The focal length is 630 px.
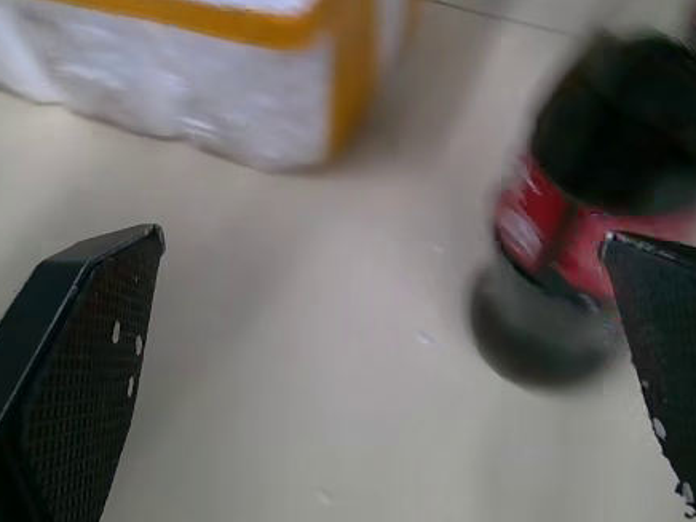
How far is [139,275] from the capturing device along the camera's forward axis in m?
0.088

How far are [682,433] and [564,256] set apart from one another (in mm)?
92

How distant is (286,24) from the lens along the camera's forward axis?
0.207 meters

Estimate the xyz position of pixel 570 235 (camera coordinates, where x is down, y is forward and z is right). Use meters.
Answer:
(-0.007, 0.166, 0.056)

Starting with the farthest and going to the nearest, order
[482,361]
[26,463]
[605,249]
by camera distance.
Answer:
1. [482,361]
2. [605,249]
3. [26,463]

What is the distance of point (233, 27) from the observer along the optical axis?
0.213 metres

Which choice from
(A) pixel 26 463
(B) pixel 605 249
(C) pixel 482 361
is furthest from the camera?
(C) pixel 482 361

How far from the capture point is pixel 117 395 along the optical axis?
7.8 cm

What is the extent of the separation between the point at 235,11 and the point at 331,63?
4.5 centimetres

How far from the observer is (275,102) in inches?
9.72

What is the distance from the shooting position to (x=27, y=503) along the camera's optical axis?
0.195 feet

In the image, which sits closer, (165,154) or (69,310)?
(69,310)

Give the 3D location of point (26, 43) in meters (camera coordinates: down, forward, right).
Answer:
(-0.101, 0.274, -0.150)

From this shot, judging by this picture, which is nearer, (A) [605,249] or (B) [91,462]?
(B) [91,462]

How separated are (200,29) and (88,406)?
0.183m

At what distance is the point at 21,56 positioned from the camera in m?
0.285

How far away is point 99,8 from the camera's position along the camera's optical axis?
0.231m

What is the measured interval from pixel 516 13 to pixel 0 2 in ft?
0.885

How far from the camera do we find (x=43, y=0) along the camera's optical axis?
0.238 metres

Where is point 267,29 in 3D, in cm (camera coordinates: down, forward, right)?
(-8.0, 20.9, -2.8)

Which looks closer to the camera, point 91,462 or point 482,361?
point 91,462

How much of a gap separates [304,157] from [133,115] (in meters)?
0.089
